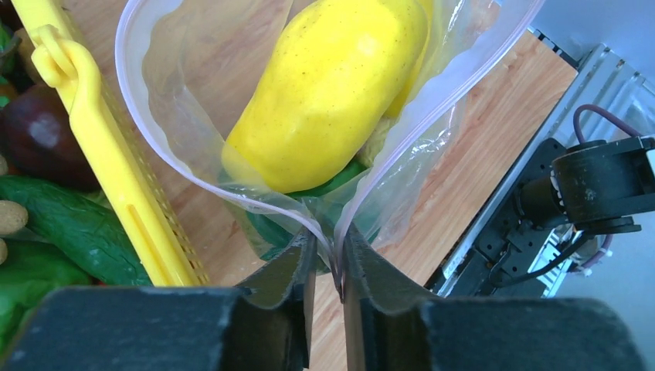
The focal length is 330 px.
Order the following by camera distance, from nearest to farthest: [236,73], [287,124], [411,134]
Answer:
[411,134], [287,124], [236,73]

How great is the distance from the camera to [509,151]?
0.45 m

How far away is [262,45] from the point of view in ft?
1.40

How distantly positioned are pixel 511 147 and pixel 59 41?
47.7 cm

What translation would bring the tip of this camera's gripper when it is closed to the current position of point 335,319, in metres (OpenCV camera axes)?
(0.004, 0.125, 0.213)

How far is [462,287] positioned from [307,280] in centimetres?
35.6

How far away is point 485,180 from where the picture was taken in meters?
0.43

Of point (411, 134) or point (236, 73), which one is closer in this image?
point (411, 134)

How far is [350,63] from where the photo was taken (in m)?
0.13

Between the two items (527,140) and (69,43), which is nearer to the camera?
(69,43)

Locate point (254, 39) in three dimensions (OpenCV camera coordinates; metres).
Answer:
(-0.102, -0.192, 0.428)

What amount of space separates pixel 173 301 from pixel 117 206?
116 millimetres

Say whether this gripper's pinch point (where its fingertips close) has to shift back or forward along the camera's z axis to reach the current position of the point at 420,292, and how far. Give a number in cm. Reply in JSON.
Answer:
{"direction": "back", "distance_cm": 7.3}

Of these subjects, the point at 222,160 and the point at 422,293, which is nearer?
the point at 422,293

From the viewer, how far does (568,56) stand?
1.792ft

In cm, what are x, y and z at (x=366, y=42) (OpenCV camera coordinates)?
(1.3, -5.8, 13.3)

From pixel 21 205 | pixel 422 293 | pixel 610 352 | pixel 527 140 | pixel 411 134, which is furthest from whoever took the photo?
pixel 527 140

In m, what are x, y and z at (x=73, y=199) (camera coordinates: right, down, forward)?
(-0.187, 0.007, 0.237)

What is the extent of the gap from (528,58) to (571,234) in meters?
0.26

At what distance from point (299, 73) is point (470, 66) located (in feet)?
0.22

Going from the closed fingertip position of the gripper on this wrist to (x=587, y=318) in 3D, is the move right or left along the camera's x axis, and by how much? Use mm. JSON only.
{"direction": "right", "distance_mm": 27}

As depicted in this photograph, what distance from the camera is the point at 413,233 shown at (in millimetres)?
401

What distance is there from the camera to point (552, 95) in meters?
0.49

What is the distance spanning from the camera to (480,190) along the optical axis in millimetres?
430

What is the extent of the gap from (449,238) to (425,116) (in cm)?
31.8

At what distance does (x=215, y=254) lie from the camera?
35.8 cm

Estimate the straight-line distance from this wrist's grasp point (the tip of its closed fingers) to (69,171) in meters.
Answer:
0.22
